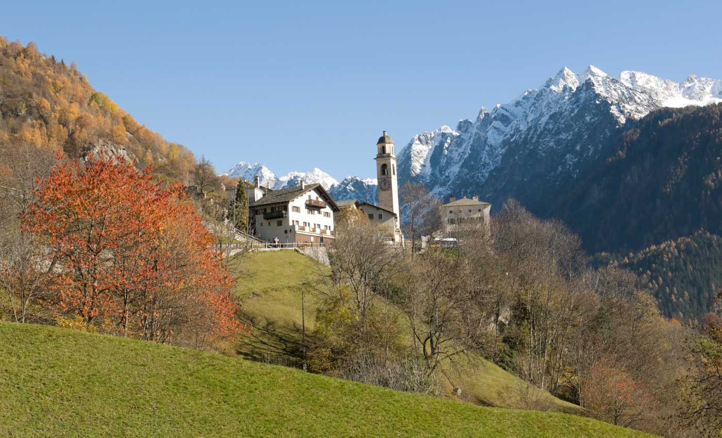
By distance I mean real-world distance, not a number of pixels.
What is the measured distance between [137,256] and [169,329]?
20.8ft

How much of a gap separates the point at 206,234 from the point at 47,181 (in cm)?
1264

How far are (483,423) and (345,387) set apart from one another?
25.6 feet

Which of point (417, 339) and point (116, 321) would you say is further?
point (417, 339)

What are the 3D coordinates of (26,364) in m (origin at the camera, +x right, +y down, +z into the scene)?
(-15.42, 6.72, 29.39)

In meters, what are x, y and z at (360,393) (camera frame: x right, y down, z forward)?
(-0.01, 9.55, 34.88)

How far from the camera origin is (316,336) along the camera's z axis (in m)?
61.9

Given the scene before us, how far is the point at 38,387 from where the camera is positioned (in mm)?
27844

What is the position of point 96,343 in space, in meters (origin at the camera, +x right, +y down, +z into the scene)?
(-13.81, 6.52, 33.25)

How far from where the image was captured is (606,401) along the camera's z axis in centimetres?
6384

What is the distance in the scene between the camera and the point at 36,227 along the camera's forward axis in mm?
41500

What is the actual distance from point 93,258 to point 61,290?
10.9 ft

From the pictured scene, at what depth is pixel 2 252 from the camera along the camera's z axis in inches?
1746

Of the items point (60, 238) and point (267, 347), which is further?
point (267, 347)

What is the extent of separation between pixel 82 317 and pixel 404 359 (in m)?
27.8

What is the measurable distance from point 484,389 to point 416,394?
28551 mm

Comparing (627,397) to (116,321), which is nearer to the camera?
(116,321)

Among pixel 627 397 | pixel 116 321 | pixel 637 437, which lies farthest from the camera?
pixel 627 397

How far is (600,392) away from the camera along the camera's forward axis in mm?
66000

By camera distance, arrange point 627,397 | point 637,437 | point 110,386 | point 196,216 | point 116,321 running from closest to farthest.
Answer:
point 110,386
point 637,437
point 116,321
point 196,216
point 627,397

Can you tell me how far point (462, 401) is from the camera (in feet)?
189

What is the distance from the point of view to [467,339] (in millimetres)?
60312

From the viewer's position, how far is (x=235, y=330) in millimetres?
53688
